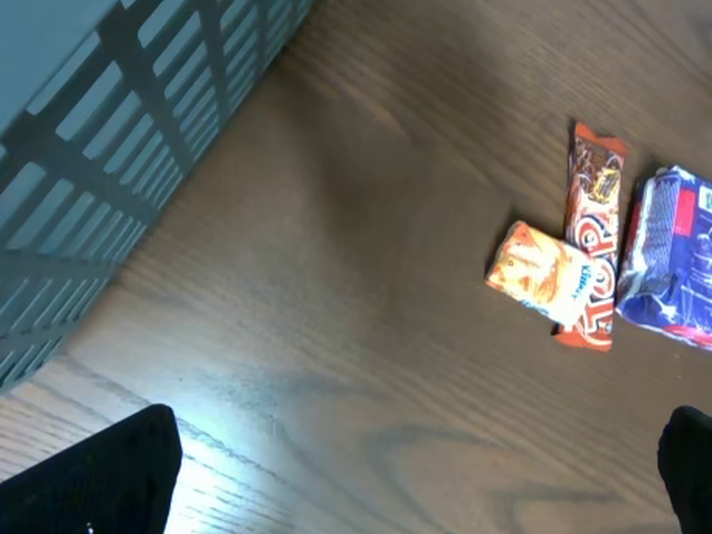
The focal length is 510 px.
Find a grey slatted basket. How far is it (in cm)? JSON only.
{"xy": [33, 222], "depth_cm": 17.2}
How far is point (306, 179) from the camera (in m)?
0.36
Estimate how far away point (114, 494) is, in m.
0.08
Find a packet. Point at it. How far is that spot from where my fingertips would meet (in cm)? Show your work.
Where the fingertips would meet: pixel (412, 434), depth ≈ 9.5 cm
Packet: pixel (597, 152), depth ≈ 40.8 cm
Forward = object depth − fingertip depth = 40.8 − 9.5 = 31.3 cm
Right of the fingertips ≈ 14.7 cm
Down from the fingertips ≈ -11.7 cm
Total distance = √(forward² + right² + down²) = √(31.3² + 14.7² + (-11.7)²) = 36.5 cm
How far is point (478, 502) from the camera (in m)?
0.38
